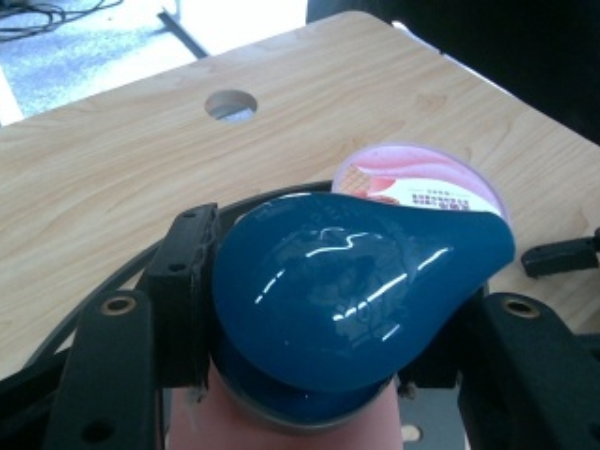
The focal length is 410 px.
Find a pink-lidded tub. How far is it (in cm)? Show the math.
Location: (422, 184)
Edge pixels: (342, 165), (491, 187)
Span in pixels = √((491 - 342)² + (187 - 165)²) = 151 px
Physical span ≈ 8.5 cm
Depth = focal length · physical span / span in pixels = 410 · 8.5 / 151 = 23.1 cm
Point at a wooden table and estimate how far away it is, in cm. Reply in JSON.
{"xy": [45, 197], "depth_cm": 30.8}
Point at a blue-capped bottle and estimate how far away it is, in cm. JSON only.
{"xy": [345, 289], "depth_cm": 7.1}
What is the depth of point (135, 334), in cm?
6.5
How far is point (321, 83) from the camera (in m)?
0.412
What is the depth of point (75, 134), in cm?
35.4
